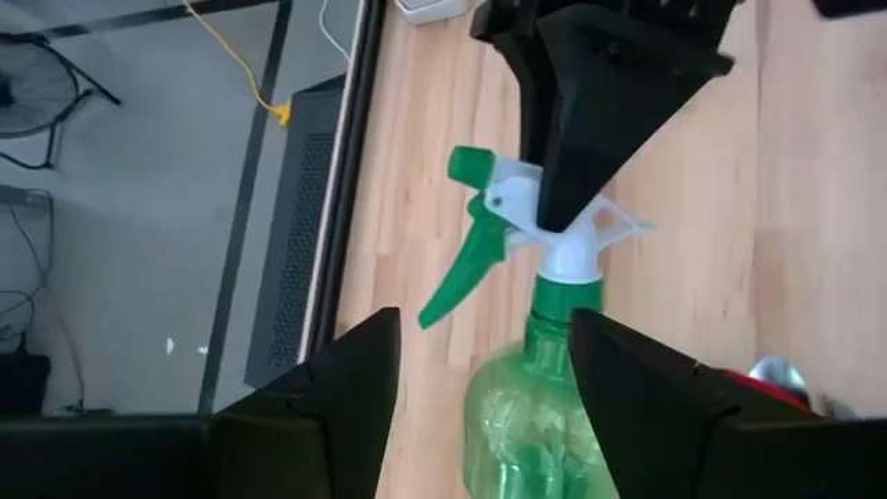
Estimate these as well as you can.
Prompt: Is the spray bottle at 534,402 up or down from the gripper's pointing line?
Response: down

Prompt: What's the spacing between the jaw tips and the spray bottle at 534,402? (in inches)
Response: 3.7 inches

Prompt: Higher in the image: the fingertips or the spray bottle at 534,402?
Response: the fingertips

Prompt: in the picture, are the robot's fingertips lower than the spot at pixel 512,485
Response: no

